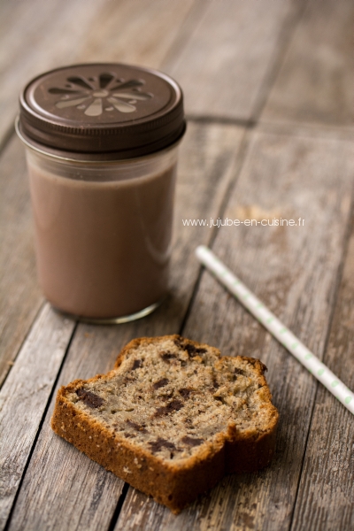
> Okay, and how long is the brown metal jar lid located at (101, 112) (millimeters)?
71
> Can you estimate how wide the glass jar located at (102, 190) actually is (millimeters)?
64
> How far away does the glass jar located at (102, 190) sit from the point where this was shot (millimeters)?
414
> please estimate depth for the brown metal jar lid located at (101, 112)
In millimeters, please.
409
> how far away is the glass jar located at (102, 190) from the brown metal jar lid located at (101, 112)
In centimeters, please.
3.4
